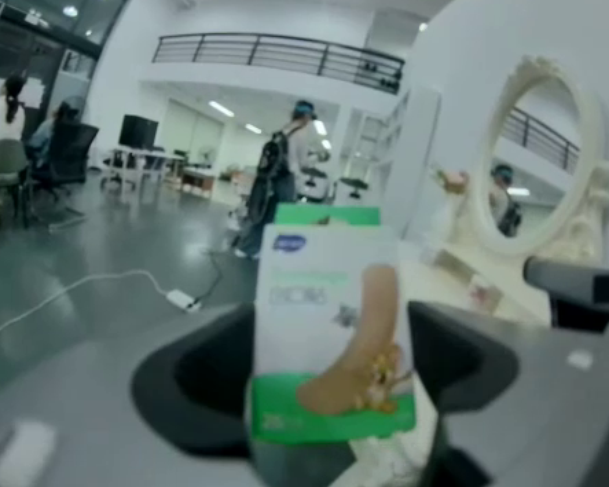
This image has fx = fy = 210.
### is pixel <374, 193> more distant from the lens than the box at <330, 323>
Yep

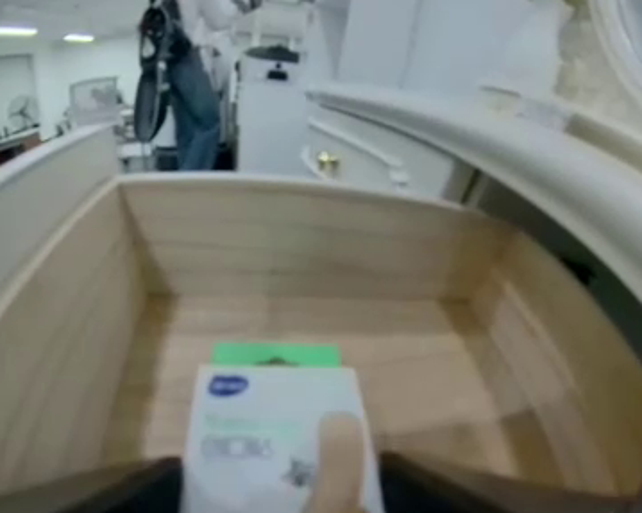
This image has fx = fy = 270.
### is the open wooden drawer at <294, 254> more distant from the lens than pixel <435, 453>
Yep

